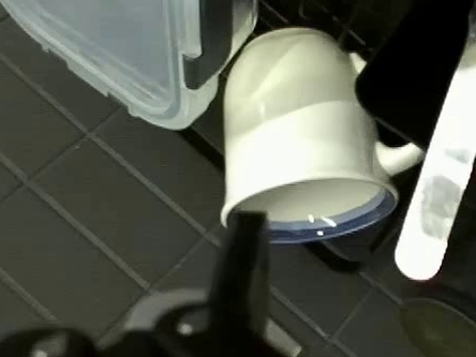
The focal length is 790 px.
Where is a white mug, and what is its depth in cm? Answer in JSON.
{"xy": [313, 167], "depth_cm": 37.2}
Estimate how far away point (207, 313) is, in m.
0.115
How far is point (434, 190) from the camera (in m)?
0.282
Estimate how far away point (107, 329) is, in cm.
43.4
